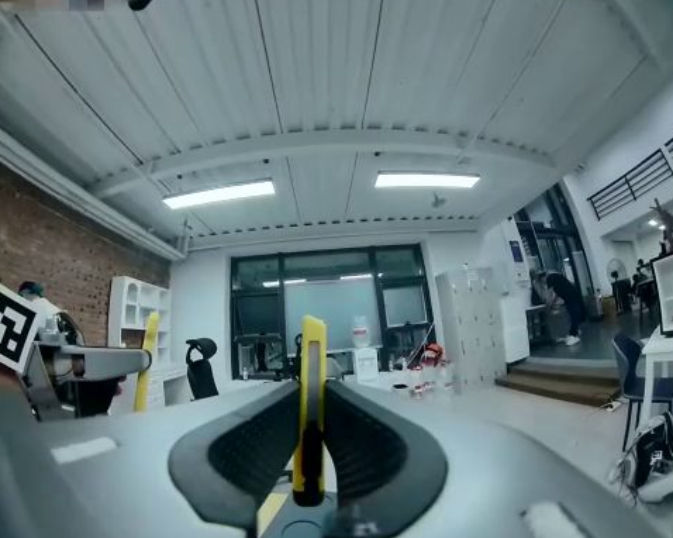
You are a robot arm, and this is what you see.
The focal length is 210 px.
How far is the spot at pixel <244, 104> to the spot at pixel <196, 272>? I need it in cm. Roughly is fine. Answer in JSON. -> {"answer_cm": 288}
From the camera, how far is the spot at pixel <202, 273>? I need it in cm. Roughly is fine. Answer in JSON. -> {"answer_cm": 320}
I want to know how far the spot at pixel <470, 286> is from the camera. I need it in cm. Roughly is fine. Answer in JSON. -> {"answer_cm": 296}
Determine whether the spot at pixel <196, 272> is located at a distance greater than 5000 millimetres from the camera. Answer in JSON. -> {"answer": false}
